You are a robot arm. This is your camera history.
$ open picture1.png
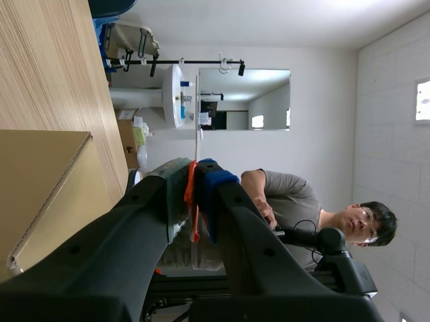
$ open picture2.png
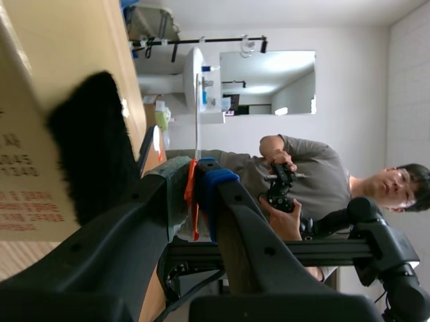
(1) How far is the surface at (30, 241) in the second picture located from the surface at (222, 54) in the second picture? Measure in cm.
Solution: They're about 252.3 centimeters apart.
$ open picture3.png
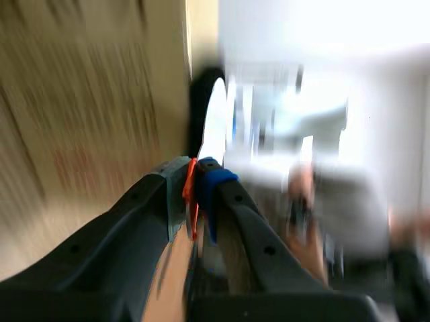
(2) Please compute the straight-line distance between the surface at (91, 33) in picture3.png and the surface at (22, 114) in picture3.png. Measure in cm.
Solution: roughly 6.6 centimeters
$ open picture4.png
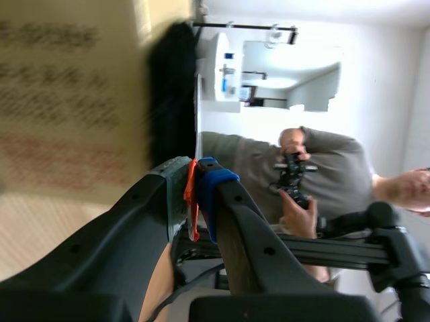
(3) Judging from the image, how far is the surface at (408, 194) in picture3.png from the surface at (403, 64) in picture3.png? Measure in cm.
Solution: 112.7 centimeters or so.
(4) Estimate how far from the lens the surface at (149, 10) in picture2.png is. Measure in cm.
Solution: Roughly 179.7 centimeters from the viewpoint.
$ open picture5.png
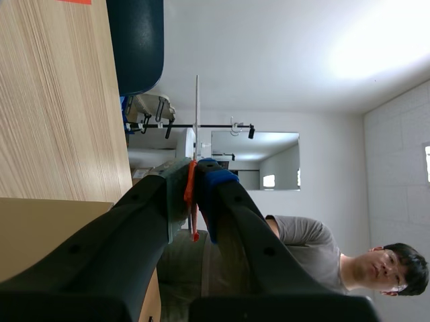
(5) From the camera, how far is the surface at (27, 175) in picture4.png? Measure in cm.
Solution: Maybe 14.6 centimeters.
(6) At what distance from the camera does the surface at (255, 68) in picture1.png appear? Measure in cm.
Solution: The surface at (255, 68) in picture1.png sits about 245.4 centimeters away.
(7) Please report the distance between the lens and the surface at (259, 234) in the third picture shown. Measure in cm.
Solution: It's roughly 6.9 centimeters from the lens.
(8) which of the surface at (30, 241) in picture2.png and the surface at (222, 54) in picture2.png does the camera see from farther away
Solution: The surface at (222, 54) in picture2.png is more distant.
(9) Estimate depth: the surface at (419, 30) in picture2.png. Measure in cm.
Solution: That's 197.5 centimeters.
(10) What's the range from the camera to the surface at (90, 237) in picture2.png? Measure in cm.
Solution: 6.6 centimeters or so.
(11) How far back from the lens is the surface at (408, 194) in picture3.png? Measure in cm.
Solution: Looks like 230.1 centimeters.
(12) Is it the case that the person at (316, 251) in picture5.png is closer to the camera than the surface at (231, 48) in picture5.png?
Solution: yes
